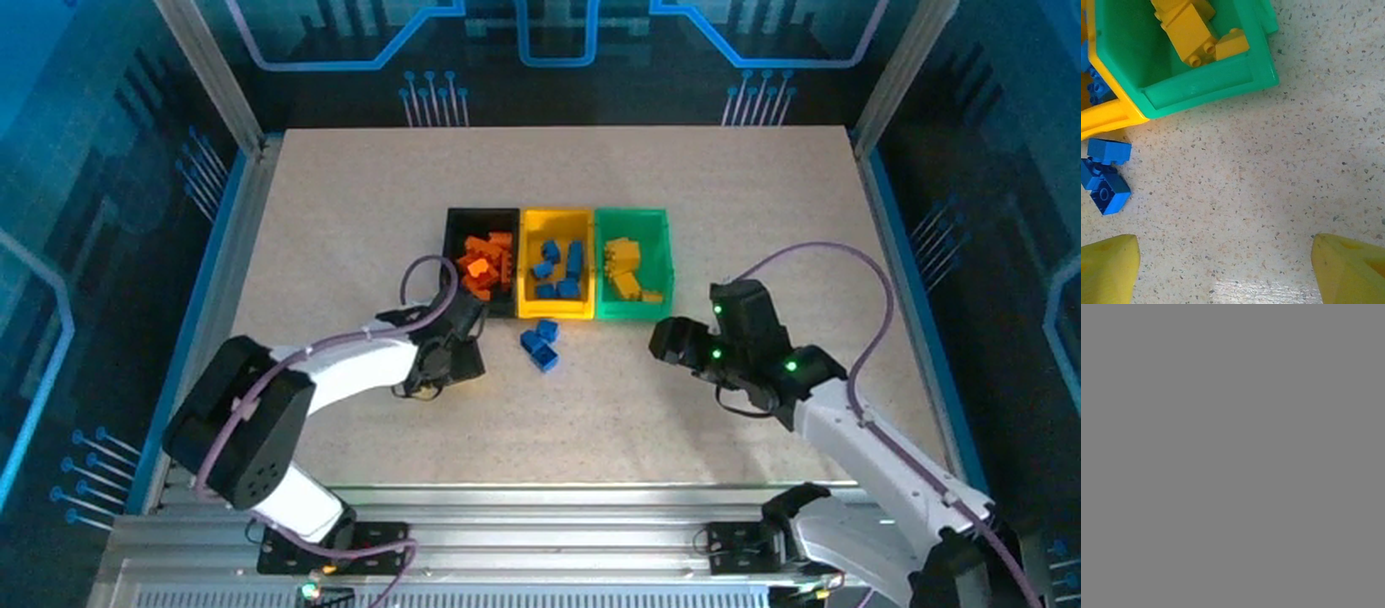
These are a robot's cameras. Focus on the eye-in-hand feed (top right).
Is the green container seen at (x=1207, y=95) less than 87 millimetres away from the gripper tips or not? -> No
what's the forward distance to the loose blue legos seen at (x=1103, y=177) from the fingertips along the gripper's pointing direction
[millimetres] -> 156
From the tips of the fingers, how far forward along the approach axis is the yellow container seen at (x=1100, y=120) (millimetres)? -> 163
